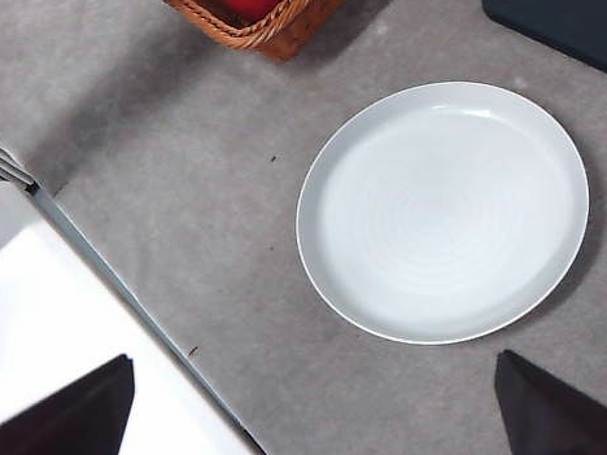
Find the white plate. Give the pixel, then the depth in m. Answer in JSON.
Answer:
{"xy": [444, 210], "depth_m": 0.387}

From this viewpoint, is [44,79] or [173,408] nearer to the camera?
[173,408]

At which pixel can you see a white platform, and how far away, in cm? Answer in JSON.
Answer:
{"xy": [0, 355], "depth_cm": 48.8}

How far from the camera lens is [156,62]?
56.5 cm

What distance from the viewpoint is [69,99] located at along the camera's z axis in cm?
59.2

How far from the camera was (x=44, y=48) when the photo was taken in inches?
25.34

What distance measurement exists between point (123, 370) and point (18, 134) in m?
0.56

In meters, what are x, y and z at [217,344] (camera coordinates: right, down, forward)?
(-0.061, 0.083, 0.415)

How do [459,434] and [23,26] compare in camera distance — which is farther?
[23,26]

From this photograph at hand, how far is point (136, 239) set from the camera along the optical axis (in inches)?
19.06

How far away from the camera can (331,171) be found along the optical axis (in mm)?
425

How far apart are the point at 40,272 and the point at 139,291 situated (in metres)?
0.11

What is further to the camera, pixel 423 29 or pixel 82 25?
pixel 82 25

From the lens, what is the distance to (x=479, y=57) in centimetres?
42.8

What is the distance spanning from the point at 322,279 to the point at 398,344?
0.216ft

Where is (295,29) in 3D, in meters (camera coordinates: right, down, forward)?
(-0.007, -0.159, 0.471)

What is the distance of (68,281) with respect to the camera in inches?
19.39

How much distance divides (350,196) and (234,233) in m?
0.10

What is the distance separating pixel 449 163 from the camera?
39.9cm
